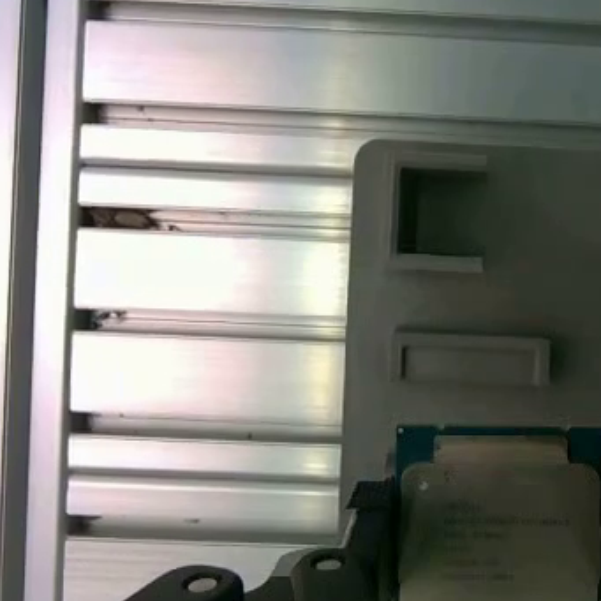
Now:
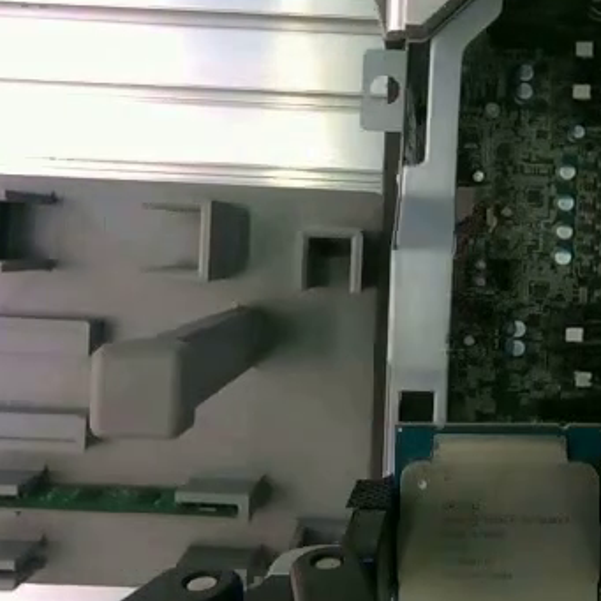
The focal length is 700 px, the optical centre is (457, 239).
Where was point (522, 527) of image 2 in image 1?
moved
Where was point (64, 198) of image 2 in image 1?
[494, 172]
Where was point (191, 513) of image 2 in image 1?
out of view
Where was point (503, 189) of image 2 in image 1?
out of view
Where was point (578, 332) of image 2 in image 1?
out of view
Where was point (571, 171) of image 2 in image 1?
out of view
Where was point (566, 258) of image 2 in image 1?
out of view
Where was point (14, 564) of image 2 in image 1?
out of view
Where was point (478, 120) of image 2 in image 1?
out of view
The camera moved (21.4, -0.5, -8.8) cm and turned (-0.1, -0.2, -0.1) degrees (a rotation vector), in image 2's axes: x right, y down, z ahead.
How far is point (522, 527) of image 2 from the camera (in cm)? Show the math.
Same point in image 1: it moved, so can't triangulate
Estimated depth ~ 14.3 cm
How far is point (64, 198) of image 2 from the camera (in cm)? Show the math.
Same point in image 1: (494, 172)
Lens distortion: small
With the camera's turn undone = (494, 172) rotated by (0.1, 0.2, 0.1) degrees = (497, 171)
Disparity in x = 497 - 64 = 433 px
Pixels from centre = 497 - 457 = 40 px
Depth = (focal length * move right - pixels from centre * move ahead) / disparity = (700 * 21.4 - 40 * (-8.8)) / 433 = (14980 - (-352)) / 433 = 15332 / 433 = 35.4 cm
